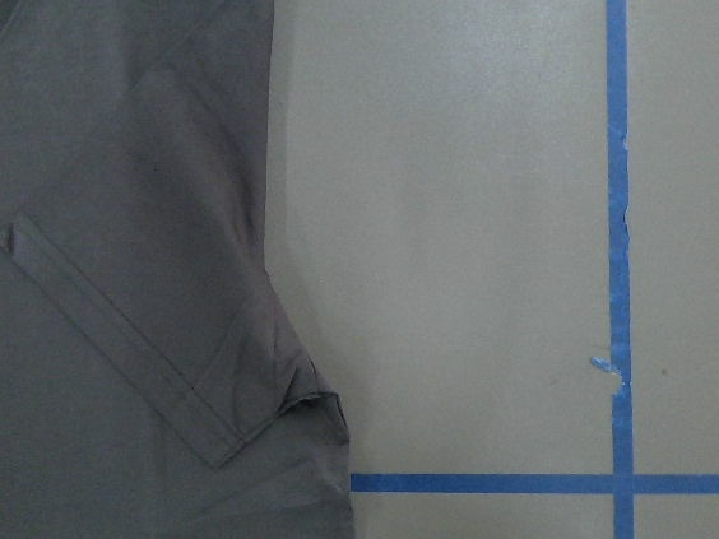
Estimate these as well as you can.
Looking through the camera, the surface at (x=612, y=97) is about 30.3 centimetres away.
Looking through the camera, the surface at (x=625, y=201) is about 30.1 centimetres away.
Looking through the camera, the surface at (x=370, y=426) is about 30.9 centimetres away.
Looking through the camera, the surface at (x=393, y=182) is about 31.3 centimetres away.
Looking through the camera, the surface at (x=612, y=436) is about 29.8 centimetres away.
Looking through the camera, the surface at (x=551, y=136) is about 30.6 centimetres away.
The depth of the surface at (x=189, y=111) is 32.3 centimetres.
